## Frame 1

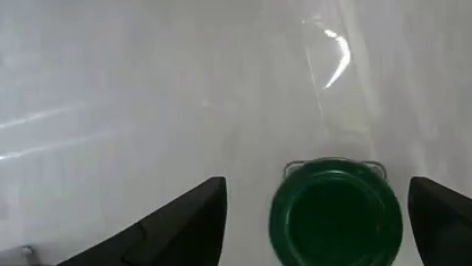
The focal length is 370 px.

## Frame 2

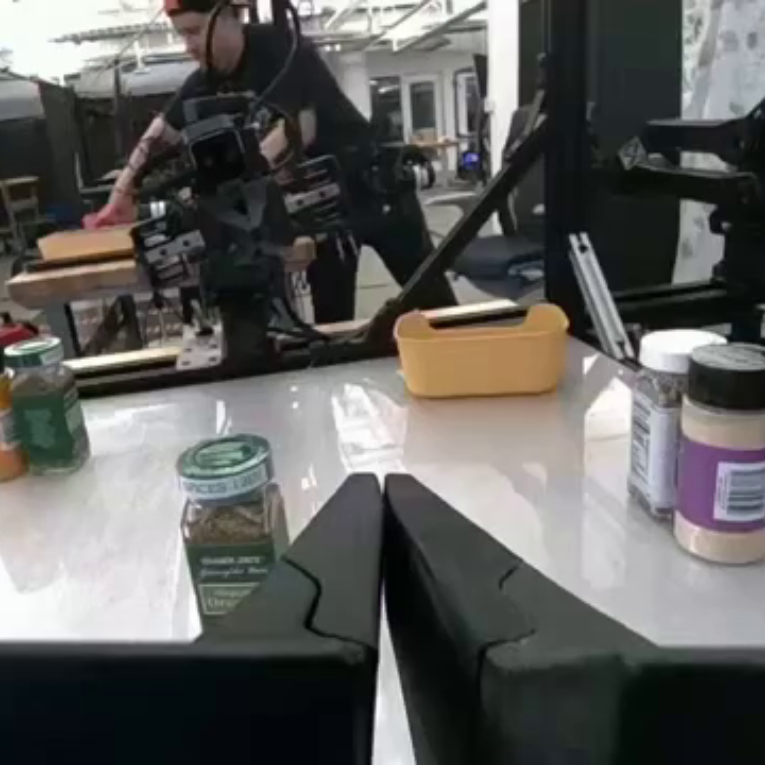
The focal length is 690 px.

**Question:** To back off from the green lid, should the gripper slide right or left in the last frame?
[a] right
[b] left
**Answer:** a

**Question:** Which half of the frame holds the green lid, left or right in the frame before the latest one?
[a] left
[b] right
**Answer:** b

